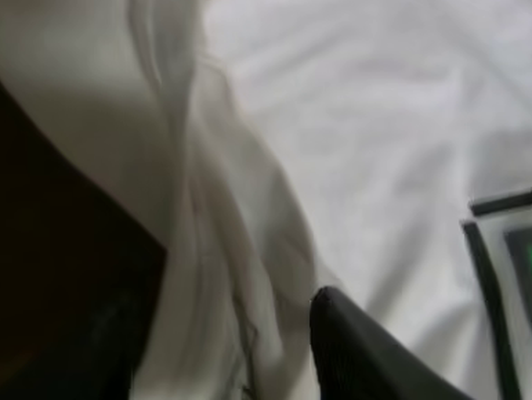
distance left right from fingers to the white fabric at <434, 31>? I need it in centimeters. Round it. 8 cm to the right
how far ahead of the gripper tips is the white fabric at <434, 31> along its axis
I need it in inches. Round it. About 4 in
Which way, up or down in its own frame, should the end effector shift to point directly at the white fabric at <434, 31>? Up
